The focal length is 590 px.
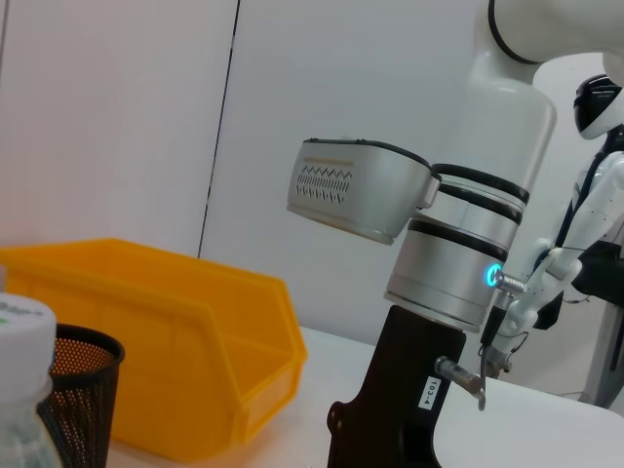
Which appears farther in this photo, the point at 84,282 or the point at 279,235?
the point at 279,235

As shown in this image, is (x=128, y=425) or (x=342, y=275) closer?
(x=128, y=425)

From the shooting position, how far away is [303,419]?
0.533 meters

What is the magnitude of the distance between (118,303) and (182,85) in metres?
0.422

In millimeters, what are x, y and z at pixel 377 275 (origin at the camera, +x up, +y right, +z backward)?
(-54, 101, -830)

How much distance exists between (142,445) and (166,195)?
1.347 ft

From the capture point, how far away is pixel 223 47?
84.7cm

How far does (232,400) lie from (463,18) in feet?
1.975

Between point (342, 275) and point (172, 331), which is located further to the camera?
point (342, 275)

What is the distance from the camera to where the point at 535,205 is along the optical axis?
2.360m

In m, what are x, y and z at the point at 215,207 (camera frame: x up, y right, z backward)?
(0.045, -0.135, -0.894)

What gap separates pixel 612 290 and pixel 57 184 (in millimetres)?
1706

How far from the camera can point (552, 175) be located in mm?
2338

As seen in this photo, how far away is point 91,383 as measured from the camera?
0.299 m

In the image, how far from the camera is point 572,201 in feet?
6.428

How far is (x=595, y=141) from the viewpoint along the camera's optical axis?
2299mm

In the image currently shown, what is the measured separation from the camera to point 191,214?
33.74 inches
